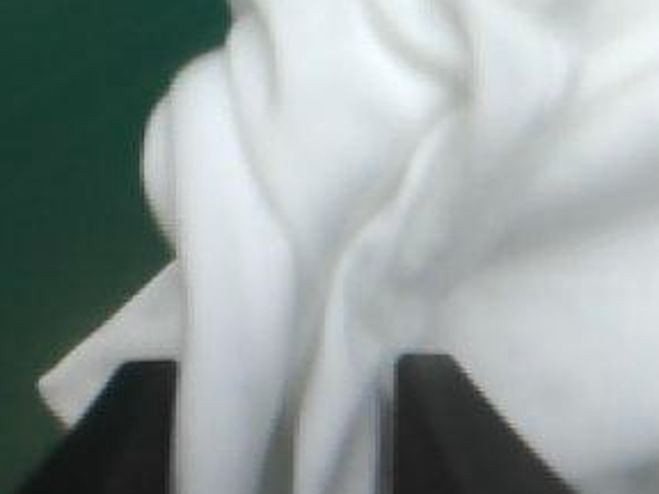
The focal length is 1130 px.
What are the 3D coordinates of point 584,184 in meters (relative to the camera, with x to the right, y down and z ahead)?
(0.030, -0.008, 0.136)

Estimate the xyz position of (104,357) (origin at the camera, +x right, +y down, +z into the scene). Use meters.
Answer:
(-0.038, 0.018, 0.190)

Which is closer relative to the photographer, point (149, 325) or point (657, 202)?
point (657, 202)

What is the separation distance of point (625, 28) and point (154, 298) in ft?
0.295

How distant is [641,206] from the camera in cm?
13.8

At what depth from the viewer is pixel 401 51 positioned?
0.131 metres

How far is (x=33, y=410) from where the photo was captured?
19.9 cm

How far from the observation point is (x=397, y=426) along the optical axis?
113 millimetres

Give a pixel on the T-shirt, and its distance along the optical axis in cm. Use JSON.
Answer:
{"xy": [655, 106], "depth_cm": 13.2}

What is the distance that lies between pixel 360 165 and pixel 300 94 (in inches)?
0.42

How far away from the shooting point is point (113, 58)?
187 mm

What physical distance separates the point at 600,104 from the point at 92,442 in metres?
0.072

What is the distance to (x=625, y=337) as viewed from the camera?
0.455 feet

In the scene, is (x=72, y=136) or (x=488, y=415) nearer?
(x=488, y=415)

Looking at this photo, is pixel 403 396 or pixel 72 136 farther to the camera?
pixel 72 136

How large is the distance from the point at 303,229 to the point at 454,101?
2.3 cm

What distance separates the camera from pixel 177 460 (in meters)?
0.113

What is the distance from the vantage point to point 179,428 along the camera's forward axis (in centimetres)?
11.7
